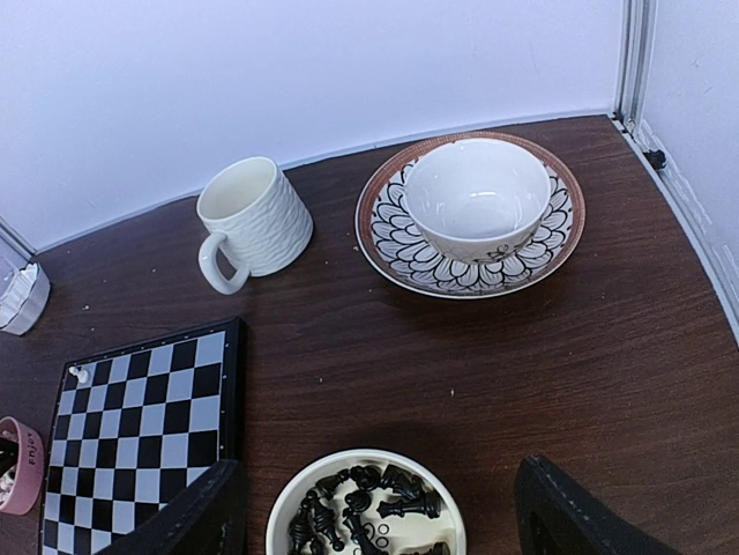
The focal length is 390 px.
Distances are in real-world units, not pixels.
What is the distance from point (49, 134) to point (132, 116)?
0.609 ft

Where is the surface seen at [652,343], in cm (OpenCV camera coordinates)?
(21.9, 5.4, 25.2)

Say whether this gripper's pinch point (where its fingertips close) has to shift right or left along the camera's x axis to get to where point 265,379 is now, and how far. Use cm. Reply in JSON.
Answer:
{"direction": "left", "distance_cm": 9.7}

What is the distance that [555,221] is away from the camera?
318 mm

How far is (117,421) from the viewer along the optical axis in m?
0.314

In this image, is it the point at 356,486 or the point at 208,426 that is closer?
the point at 356,486

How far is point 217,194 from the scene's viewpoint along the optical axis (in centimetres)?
38.1

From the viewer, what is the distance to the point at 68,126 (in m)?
0.450

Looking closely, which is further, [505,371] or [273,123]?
[273,123]

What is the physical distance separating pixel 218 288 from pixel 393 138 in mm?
295

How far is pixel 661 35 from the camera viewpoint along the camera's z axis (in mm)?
310

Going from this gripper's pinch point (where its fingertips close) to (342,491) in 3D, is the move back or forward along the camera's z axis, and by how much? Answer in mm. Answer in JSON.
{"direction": "forward", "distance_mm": 149}

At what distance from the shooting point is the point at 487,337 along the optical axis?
297mm

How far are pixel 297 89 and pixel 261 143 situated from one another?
99mm

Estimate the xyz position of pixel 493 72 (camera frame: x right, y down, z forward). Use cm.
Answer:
(14.4, -24.5, 41.8)

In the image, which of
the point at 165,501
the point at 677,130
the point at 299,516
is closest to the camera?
the point at 299,516

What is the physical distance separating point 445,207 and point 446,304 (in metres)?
0.084

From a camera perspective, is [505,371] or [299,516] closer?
[299,516]

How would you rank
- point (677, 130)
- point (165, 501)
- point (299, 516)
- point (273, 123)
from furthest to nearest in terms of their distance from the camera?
point (273, 123) > point (677, 130) > point (165, 501) > point (299, 516)

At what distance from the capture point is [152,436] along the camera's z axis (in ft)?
0.971

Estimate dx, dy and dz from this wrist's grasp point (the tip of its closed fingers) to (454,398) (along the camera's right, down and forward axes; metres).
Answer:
(0.057, 0.036, 0.183)

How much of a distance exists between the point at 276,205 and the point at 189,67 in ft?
0.812

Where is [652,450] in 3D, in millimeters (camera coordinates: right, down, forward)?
(195, 123, 208)

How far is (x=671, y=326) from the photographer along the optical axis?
25.4 cm

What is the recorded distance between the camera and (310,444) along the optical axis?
28.1 cm

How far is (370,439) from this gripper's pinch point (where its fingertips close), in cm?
19.3

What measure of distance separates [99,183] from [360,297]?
52.4cm
